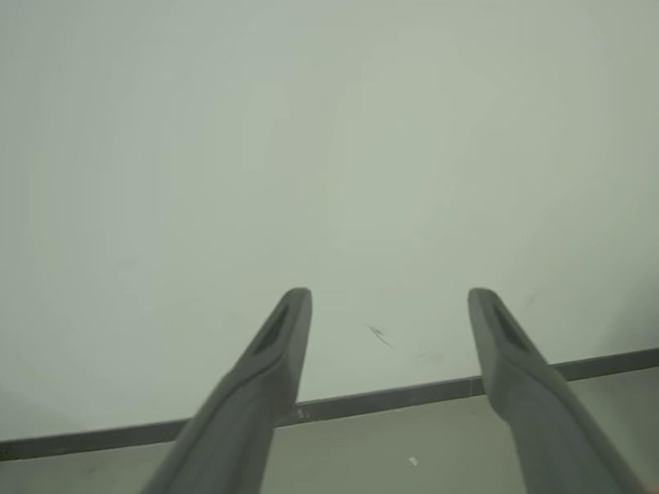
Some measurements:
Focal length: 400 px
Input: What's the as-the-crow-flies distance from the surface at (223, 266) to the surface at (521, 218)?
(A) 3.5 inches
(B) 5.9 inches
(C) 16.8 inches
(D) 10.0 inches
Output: (C) 16.8 inches
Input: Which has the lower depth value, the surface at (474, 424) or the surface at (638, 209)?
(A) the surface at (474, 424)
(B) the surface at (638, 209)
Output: (B) the surface at (638, 209)
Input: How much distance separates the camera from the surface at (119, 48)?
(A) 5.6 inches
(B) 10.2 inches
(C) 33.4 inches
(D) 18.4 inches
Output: (D) 18.4 inches
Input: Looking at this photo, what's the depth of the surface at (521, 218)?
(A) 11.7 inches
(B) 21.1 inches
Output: (B) 21.1 inches
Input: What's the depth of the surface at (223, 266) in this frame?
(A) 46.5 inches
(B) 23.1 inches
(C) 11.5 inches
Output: (B) 23.1 inches
